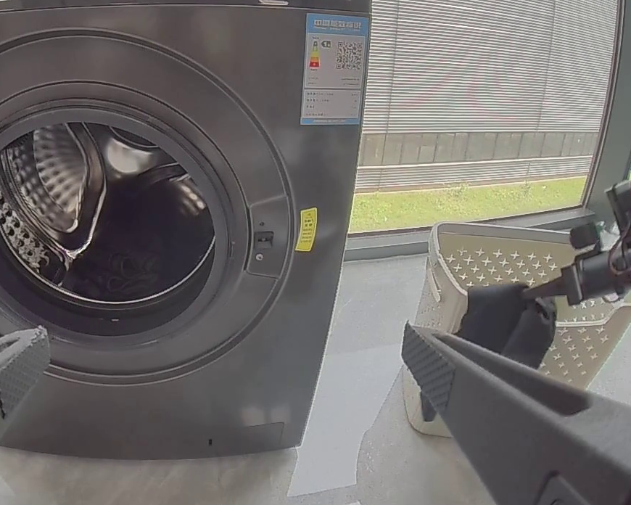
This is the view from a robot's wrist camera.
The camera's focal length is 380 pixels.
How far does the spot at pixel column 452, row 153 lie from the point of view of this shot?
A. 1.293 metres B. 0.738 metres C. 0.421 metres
A. 1.293 metres
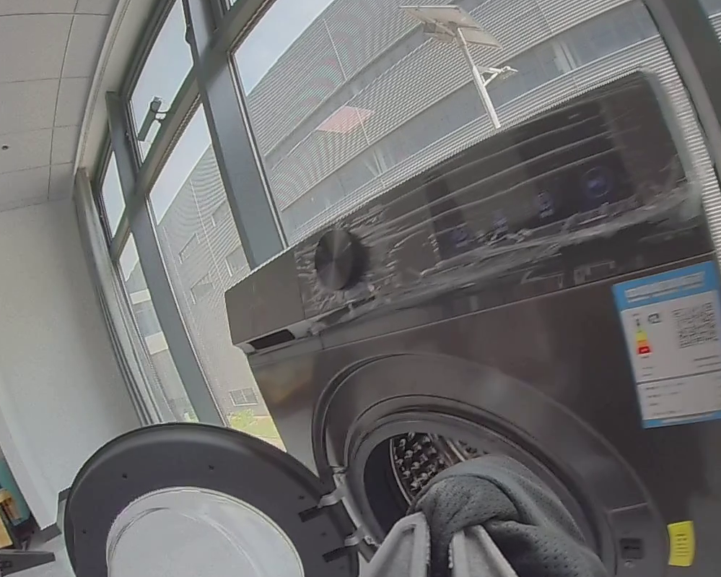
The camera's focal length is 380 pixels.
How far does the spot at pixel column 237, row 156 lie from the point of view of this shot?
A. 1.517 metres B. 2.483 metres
A. 1.517 metres
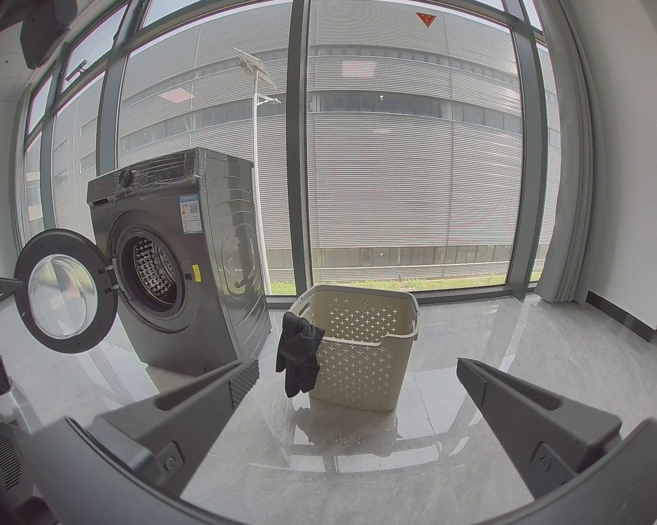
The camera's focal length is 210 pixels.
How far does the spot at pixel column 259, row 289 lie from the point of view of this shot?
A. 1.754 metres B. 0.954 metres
B. 0.954 metres
